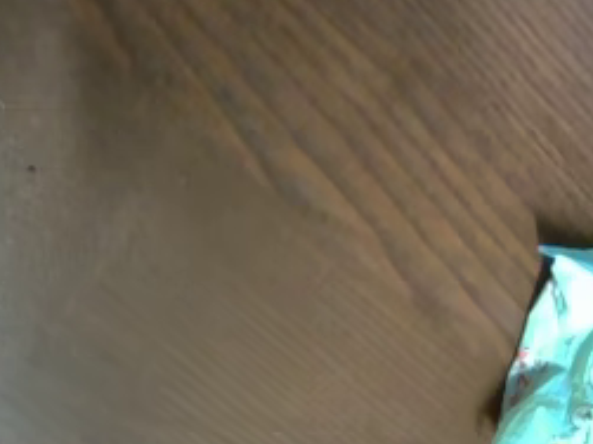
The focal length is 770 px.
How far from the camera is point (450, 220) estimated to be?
358 millimetres

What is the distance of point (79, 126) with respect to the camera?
0.289 meters

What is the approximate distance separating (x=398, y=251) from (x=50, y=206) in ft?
0.500

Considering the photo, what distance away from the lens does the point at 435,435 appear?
0.365m

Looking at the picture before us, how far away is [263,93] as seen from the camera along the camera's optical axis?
1.045ft

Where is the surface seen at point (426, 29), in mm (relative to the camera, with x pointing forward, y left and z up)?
(346, -53, 82)

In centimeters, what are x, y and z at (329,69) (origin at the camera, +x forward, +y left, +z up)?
(32.9, -1.2, 6.3)

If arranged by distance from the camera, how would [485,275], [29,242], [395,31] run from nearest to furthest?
[29,242] < [395,31] < [485,275]

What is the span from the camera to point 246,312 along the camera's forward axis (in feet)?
1.061

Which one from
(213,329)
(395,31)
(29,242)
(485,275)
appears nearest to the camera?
(29,242)

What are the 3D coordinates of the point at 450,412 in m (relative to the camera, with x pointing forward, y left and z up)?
(0.367, -0.069, -0.088)

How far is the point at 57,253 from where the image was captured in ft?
0.950

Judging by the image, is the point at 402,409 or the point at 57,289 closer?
the point at 57,289

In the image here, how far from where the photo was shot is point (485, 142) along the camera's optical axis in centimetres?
36.2

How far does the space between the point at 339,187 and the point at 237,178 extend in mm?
46

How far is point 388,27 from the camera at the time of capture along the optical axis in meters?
0.339

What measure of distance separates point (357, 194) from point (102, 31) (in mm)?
127

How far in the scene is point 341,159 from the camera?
13.18 inches

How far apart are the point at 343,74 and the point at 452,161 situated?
6.5 cm

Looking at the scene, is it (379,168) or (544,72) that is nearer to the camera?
(379,168)

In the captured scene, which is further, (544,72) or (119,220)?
(544,72)

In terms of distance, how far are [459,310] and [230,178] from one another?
4.93 inches

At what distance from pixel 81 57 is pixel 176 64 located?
3.8 cm
